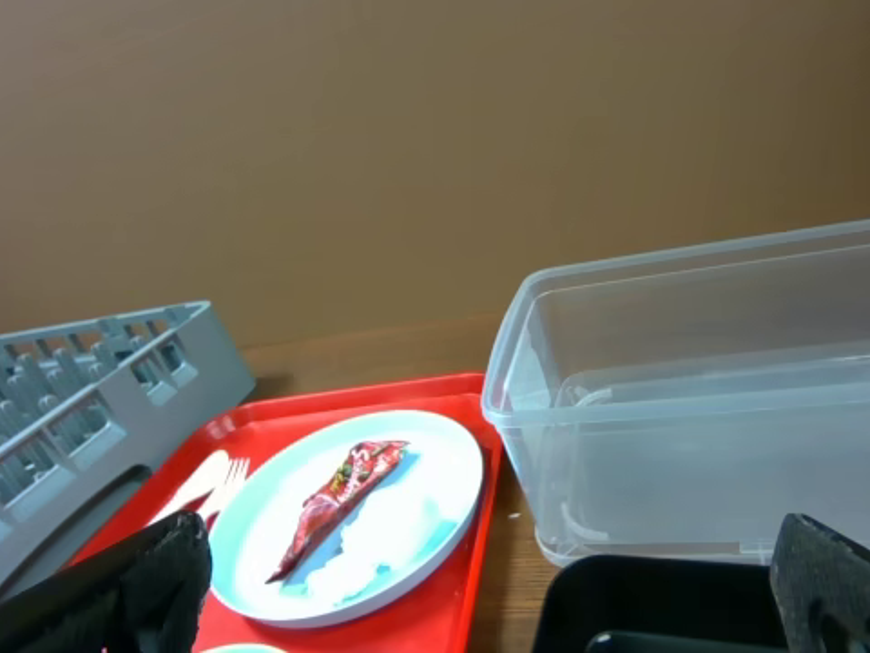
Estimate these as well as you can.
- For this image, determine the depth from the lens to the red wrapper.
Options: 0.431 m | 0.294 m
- 0.431 m
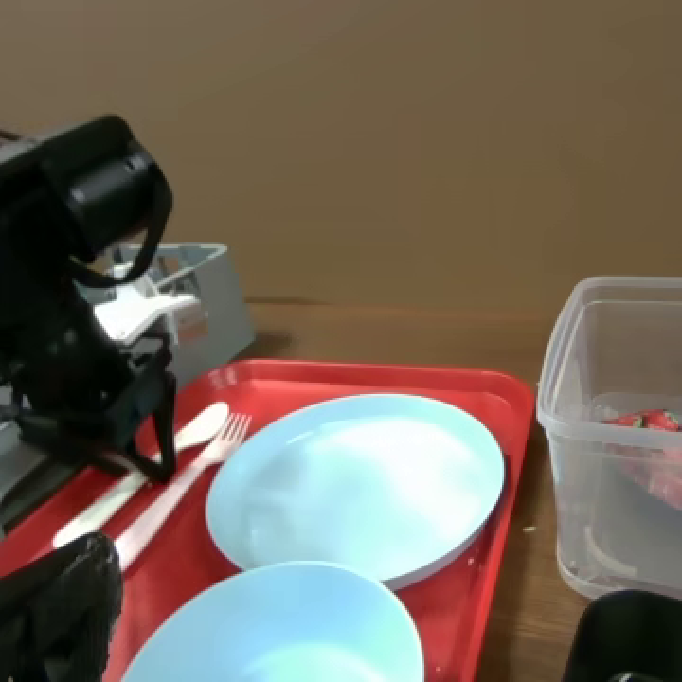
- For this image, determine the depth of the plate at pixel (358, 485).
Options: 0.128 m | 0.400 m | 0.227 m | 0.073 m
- 0.400 m
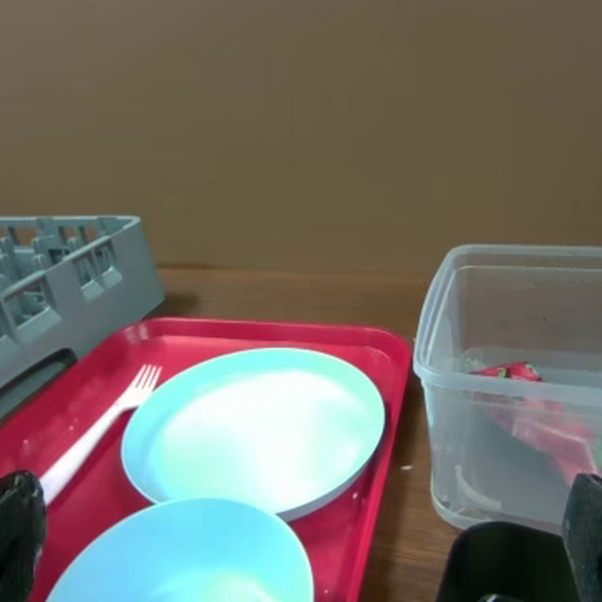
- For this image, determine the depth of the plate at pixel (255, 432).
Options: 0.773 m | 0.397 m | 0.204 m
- 0.397 m
